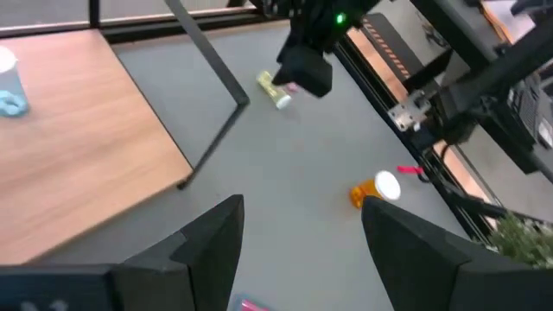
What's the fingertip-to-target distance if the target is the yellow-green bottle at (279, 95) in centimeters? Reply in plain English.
36.6 centimetres, roughly.
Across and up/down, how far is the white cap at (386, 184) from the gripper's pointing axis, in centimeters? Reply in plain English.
It's 14.6 centimetres to the right and 12.0 centimetres down in the gripper's frame.
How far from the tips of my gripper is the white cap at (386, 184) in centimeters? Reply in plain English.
Estimated at 33.4 centimetres.
